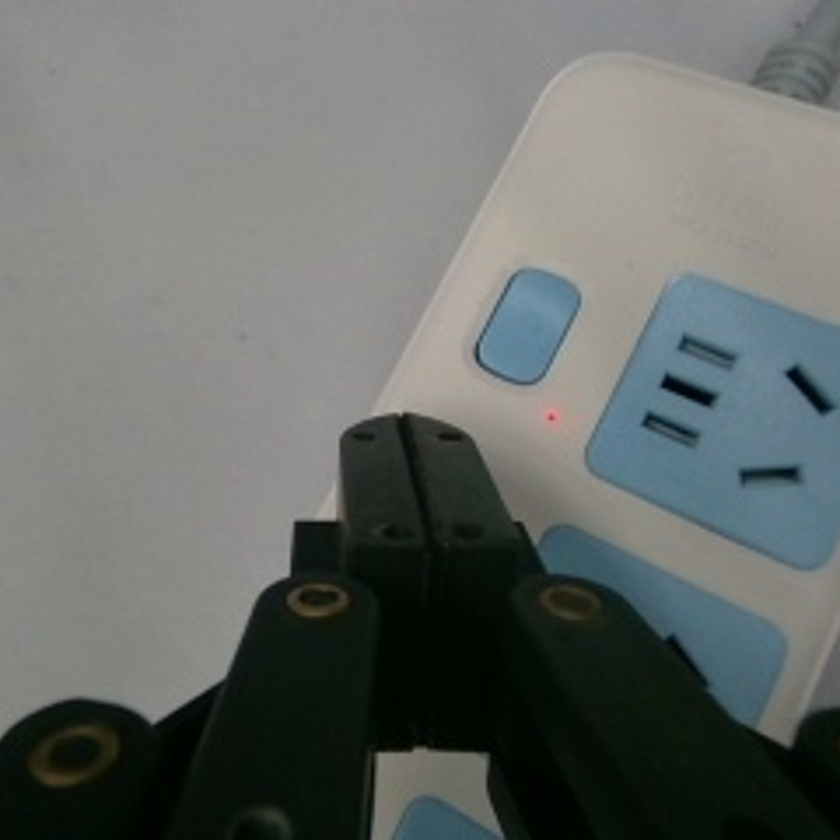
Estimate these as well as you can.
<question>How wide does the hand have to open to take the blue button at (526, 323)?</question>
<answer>0.012 m</answer>
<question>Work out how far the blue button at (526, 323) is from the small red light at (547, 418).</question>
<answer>0.015 m</answer>
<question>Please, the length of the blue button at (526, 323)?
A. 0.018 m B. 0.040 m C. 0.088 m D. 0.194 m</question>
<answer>A. 0.018 m</answer>
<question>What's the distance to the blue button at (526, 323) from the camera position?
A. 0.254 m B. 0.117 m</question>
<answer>B. 0.117 m</answer>
